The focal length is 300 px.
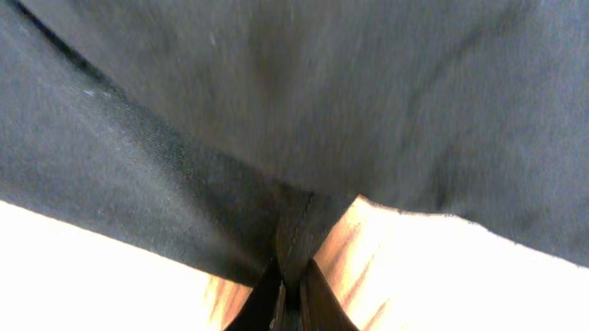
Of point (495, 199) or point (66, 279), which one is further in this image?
point (66, 279)

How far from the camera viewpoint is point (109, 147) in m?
0.094

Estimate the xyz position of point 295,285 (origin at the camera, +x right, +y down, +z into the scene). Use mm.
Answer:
(1, 34, 84)

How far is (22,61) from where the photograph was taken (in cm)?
9.1

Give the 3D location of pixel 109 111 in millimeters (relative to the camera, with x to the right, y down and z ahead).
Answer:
(-57, -16, 93)

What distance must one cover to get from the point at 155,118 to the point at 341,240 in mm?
69

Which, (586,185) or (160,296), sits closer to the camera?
(586,185)

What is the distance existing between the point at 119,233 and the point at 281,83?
0.073 m

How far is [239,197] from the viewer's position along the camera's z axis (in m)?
0.093

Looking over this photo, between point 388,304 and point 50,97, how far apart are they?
0.408 ft

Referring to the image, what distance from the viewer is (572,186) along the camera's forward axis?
80 millimetres

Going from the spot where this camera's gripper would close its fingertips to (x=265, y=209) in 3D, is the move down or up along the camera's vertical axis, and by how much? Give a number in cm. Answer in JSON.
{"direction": "up", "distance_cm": 2.1}

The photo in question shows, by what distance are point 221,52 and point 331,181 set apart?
4.9 centimetres

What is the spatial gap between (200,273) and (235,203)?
2.7 cm

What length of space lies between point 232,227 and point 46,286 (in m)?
0.074

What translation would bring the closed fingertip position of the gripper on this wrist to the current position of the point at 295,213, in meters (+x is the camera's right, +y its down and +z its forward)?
(0.001, -0.020, -0.002)

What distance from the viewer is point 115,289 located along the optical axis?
10.3 centimetres

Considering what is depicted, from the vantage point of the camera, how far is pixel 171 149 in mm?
93

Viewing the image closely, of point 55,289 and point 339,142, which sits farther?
point 55,289

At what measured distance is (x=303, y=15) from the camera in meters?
0.082

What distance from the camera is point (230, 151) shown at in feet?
0.297

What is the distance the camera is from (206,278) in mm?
99

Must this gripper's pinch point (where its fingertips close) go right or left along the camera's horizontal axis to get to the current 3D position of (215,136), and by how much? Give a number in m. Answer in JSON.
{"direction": "left", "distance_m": 0.023}

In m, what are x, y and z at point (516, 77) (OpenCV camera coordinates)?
(0.060, -0.023, 0.079)

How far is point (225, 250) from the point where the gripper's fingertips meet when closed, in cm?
2.2
